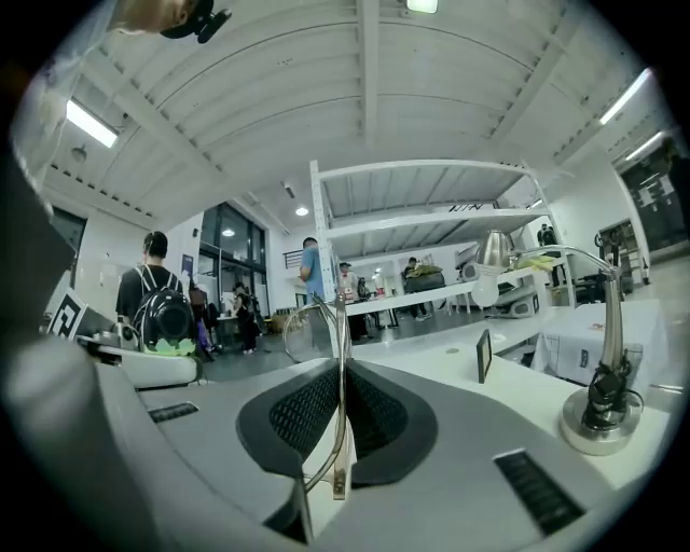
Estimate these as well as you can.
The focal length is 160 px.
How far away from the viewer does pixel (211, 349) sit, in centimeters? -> Depth: 263.7 cm.
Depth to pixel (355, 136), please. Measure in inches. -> The camera is 62.0 in from pixel (355, 136).
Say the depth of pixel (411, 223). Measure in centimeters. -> The camera is 82.5 cm from pixel (411, 223).
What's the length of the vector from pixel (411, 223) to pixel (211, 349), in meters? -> Around 4.058 m, point to point.
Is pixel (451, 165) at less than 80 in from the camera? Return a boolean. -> true
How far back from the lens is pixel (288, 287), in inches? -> The camera is 221.4 in from pixel (288, 287).
